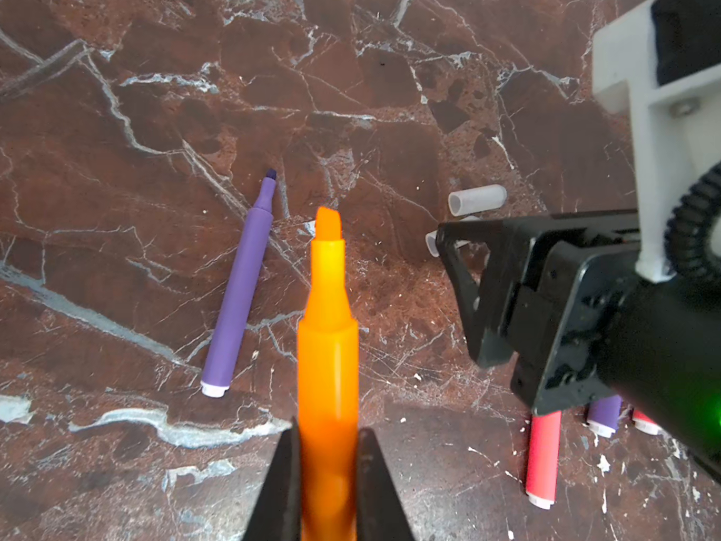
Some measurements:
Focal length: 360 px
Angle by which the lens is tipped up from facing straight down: 18°
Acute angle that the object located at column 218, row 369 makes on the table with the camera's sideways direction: 77°
